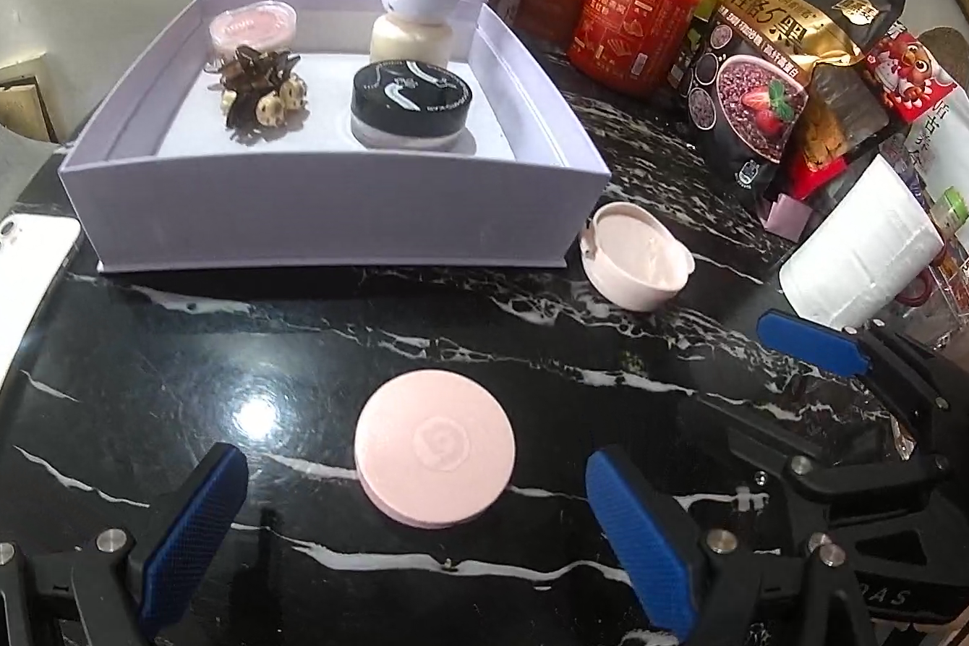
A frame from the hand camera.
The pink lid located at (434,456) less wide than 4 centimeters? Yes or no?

No

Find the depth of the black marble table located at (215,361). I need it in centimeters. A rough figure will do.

Around 16 centimeters

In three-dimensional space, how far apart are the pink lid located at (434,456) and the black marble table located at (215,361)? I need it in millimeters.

Around 91 millimeters

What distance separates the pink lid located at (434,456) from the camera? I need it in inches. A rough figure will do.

Around 5 inches

